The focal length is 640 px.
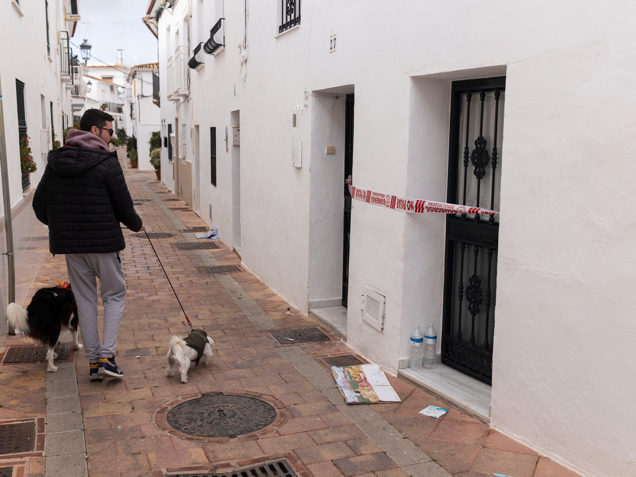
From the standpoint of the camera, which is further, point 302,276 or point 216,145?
point 216,145

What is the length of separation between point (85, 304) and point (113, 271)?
38 centimetres

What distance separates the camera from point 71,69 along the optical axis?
2140cm

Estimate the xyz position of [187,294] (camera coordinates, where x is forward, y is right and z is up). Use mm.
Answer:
(8239, -1697, -720)

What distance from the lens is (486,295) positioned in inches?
190

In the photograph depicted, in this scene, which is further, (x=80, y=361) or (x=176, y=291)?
(x=176, y=291)

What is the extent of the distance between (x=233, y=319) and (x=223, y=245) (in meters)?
5.22

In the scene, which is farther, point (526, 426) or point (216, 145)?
point (216, 145)

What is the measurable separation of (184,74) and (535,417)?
51.6ft

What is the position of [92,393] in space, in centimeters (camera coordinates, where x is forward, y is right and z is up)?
(489, -174, -120)

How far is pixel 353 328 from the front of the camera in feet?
20.2

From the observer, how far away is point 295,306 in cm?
773

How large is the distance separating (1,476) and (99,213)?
202 cm

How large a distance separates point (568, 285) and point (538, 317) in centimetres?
32

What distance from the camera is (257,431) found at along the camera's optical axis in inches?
168

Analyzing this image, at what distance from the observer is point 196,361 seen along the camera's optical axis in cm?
532

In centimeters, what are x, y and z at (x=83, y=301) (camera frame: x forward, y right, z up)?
(510, -188, -51)

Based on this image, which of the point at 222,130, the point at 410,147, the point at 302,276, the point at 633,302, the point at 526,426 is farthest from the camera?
the point at 222,130

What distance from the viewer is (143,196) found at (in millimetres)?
21889

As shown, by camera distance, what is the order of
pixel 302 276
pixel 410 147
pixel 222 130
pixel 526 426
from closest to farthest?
pixel 526 426 → pixel 410 147 → pixel 302 276 → pixel 222 130

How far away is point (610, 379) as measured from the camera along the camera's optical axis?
3.40 m

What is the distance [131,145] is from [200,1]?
2583 cm

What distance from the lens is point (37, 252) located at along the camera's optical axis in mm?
9409
